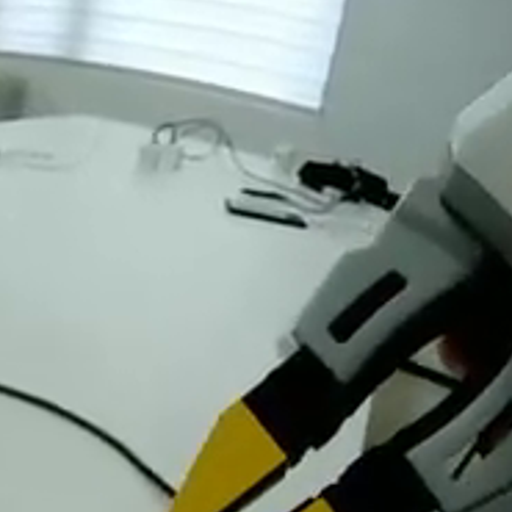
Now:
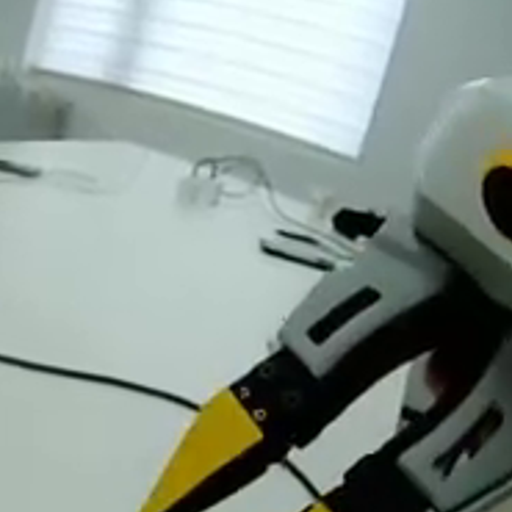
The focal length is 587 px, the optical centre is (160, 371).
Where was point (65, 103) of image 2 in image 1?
[19, 82]
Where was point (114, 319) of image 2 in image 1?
[81, 298]
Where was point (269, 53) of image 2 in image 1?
[222, 14]
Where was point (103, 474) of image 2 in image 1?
[79, 459]
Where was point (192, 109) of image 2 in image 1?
[148, 76]
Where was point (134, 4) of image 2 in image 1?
out of view
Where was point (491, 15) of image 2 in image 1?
out of view
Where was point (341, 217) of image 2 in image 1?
[307, 170]
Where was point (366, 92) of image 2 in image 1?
[323, 44]
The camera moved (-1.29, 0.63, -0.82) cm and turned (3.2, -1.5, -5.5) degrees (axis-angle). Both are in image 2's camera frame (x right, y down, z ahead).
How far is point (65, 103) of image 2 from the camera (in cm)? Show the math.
In image 1: (19, 82)
Lens distortion: too large to triangulate
Depth by eye: about 281.3 cm
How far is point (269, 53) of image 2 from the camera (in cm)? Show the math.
In image 1: (222, 14)
Lens distortion: too large to triangulate
Depth by eye: about 232.6 cm
